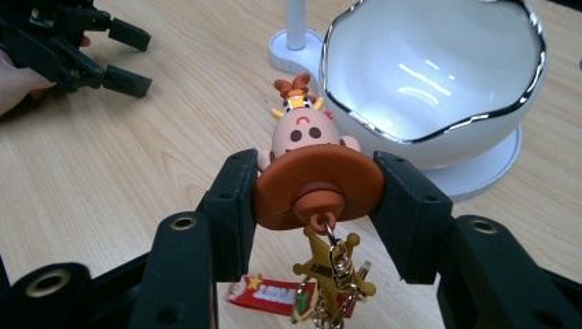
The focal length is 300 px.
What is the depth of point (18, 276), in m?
0.216
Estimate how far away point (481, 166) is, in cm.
22.5
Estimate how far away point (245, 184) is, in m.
0.086
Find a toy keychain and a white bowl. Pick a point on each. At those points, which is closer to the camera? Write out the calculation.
Toy keychain: pixel (320, 181), depth ≈ 9.1 cm
White bowl: pixel (433, 67), depth ≈ 24.2 cm
Compare the depths: 9.1 < 24.2
Closer to the camera: toy keychain
